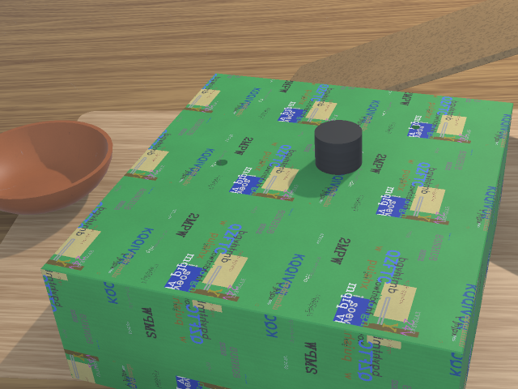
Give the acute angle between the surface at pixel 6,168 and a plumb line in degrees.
approx. 48°
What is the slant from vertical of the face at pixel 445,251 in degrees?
approx. 90°
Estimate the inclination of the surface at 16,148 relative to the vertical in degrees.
approx. 32°
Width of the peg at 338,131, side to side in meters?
approx. 0.024 m
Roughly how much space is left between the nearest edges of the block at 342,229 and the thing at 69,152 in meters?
approx. 0.055 m
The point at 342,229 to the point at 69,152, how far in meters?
approx. 0.257 m
